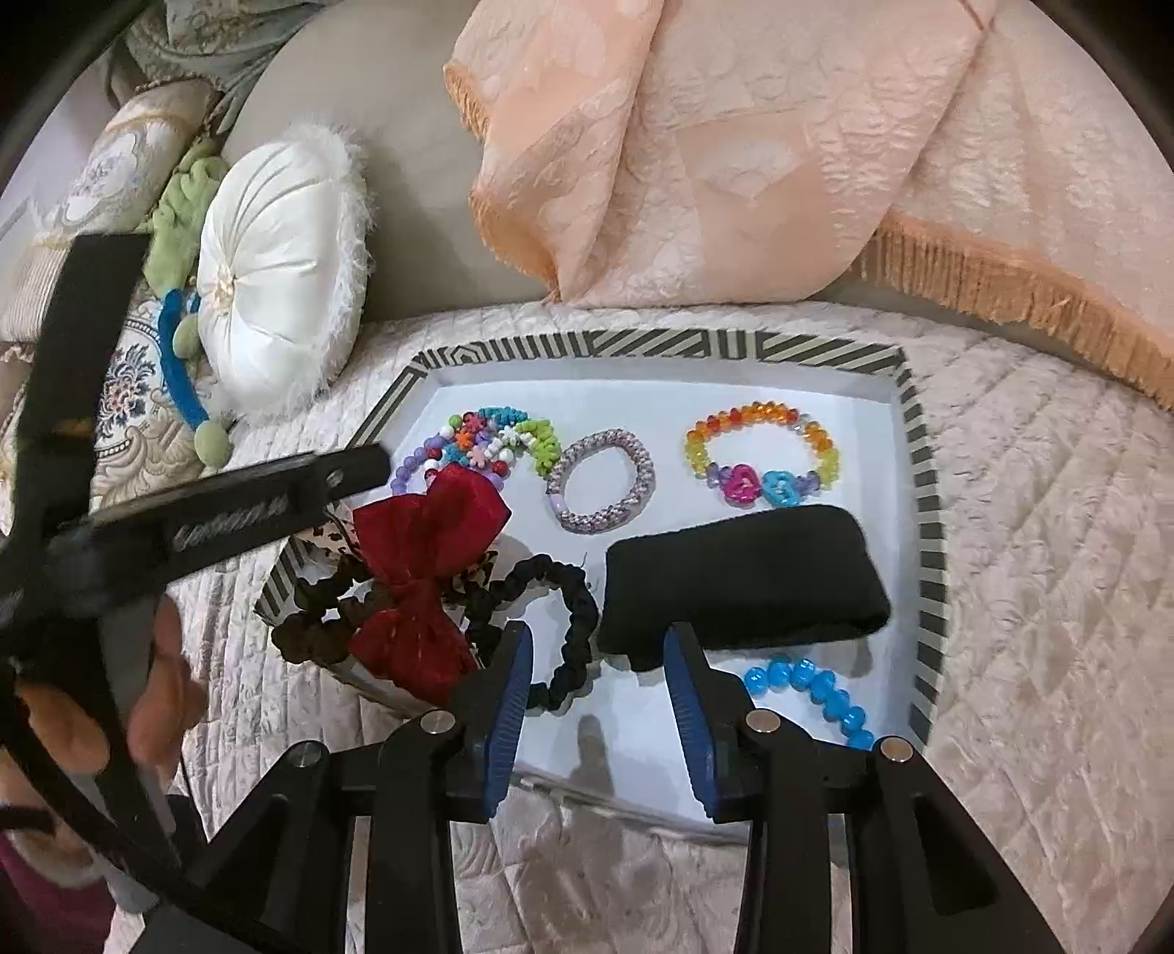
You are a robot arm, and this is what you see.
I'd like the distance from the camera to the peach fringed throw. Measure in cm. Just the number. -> 23.2
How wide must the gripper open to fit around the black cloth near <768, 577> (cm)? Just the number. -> 4.8
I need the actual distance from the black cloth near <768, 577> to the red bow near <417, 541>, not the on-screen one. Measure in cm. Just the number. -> 14.6
